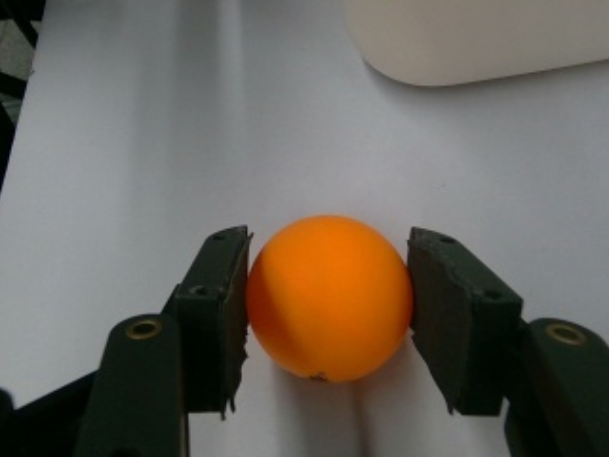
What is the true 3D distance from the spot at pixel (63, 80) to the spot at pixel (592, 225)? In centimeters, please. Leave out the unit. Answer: 21.5
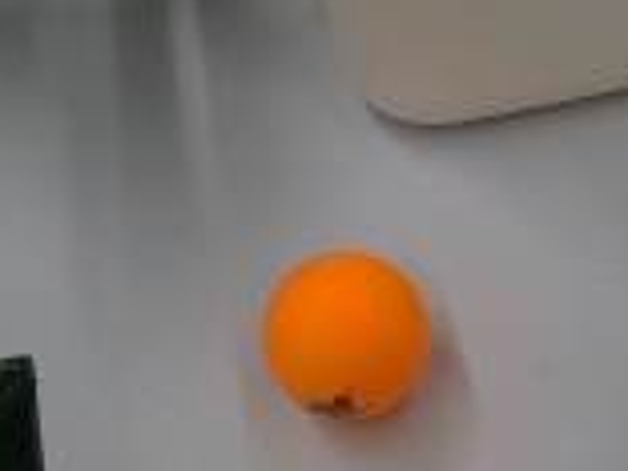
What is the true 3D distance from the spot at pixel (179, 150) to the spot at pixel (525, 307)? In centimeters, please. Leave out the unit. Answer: 12.3
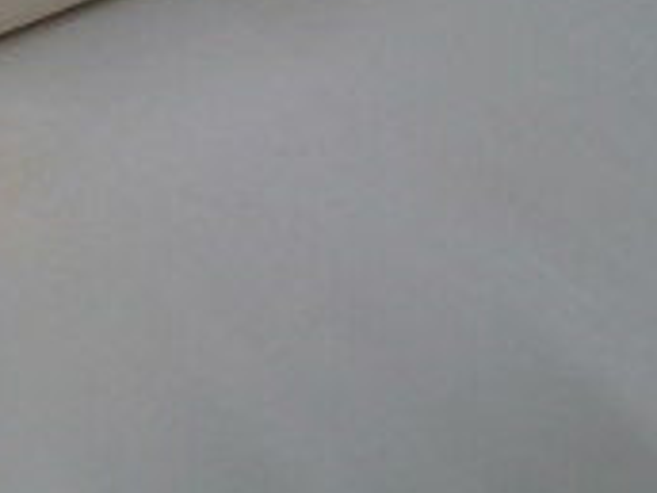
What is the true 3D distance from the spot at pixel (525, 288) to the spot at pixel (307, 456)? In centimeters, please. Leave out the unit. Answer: 8.4
